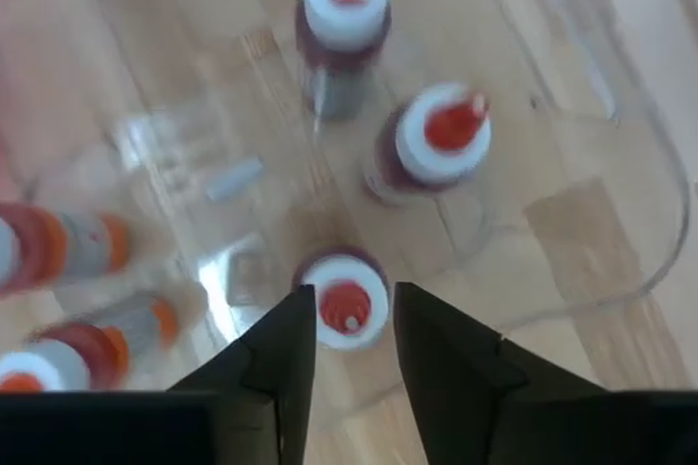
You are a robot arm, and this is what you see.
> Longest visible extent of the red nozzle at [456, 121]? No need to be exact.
close to 2 cm
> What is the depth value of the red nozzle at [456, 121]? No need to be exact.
The depth is 13 cm.
